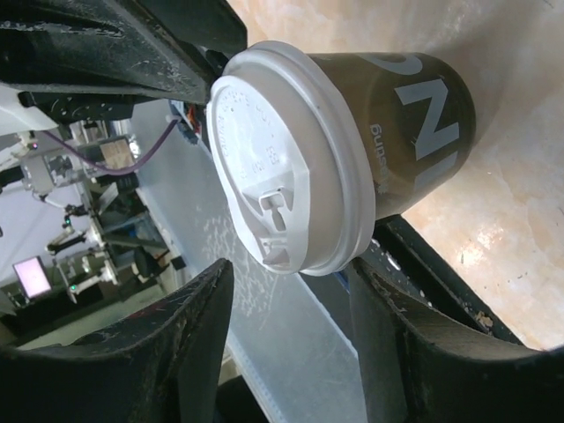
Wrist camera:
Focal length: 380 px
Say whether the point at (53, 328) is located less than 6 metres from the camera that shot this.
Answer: Yes.
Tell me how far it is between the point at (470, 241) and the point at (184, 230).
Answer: ~0.575 metres.
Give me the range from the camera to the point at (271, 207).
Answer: ~0.148 metres.
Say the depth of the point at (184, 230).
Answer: ~0.702 metres.
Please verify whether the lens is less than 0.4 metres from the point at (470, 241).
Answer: Yes.
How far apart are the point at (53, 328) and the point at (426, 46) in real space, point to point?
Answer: ~4.607 metres.
